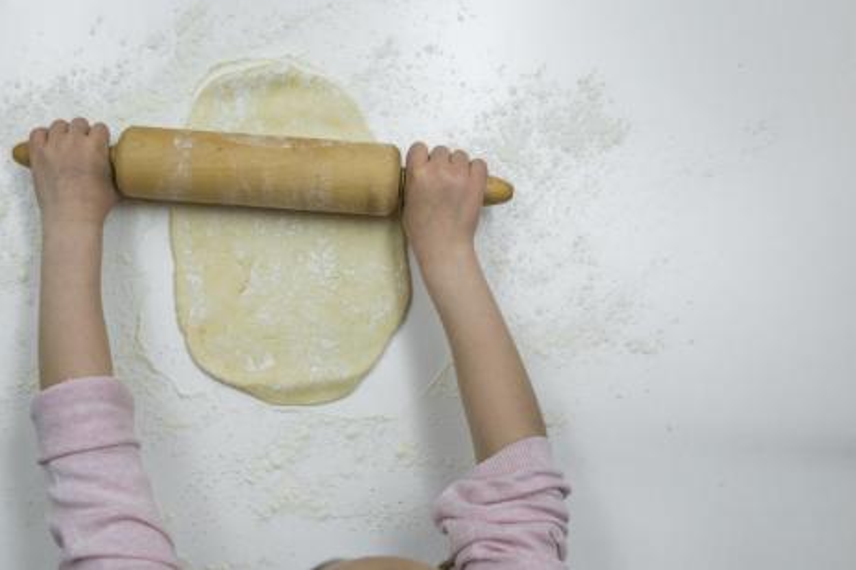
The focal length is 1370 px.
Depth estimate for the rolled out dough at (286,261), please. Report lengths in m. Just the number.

1.19

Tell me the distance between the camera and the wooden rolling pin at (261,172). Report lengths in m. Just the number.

1.14

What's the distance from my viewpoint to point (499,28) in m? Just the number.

1.24

